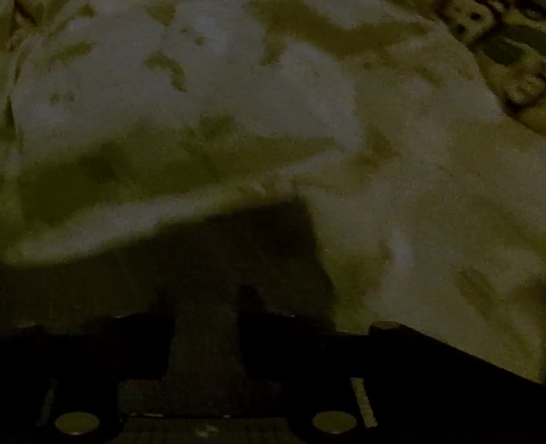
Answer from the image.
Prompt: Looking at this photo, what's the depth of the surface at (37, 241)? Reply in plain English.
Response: The surface at (37, 241) lies at roughly 28.6 cm from the camera.

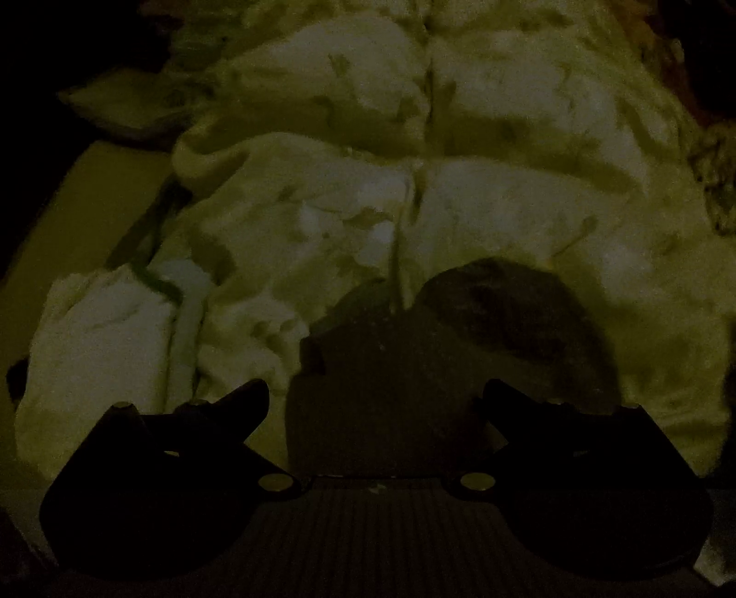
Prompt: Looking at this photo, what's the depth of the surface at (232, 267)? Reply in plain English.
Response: The surface at (232, 267) lies at roughly 27.4 cm from the camera.

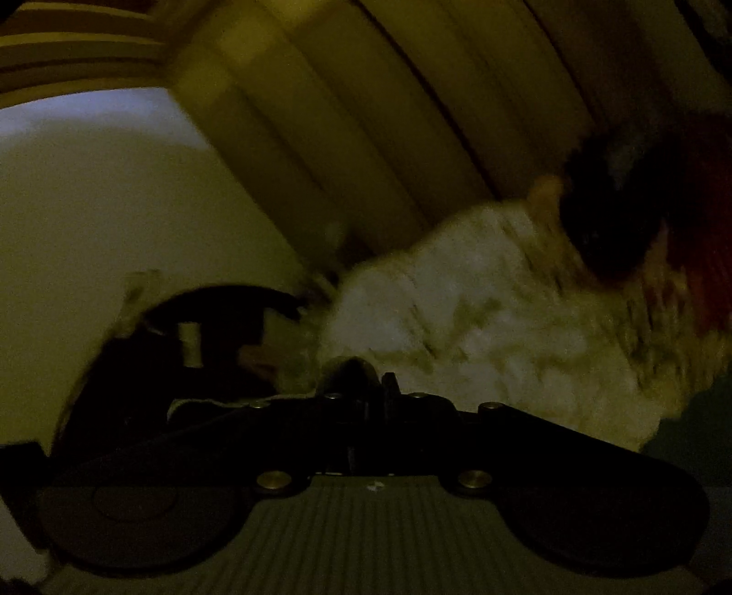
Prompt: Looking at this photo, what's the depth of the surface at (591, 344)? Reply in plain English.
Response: The surface at (591, 344) lies at roughly 55.2 cm from the camera.

